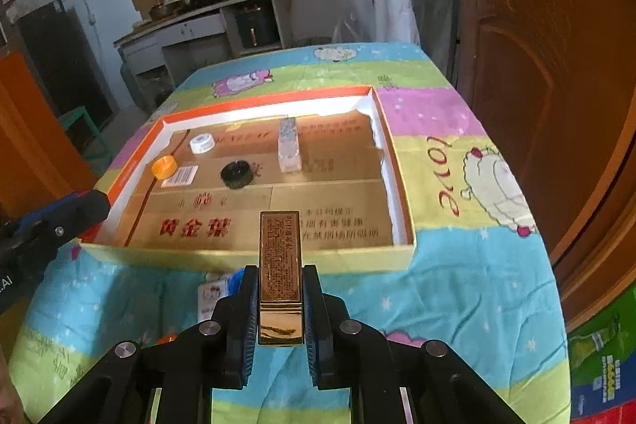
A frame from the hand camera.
Set the gripper width for the gold rectangular box: how wide is it? Measure in millimeters. A rough figure will do. Say it as you would aloud.
Eighteen millimetres.
depth check: the orange cap seen at <163, 166> vs the gold rectangular box, which is farther
The orange cap.
Find the depth of the white cap seen at <200, 143>. Measure in millimeters. A rough figure will do. Say it as you would aloud.
Three hundred twenty-three millimetres.
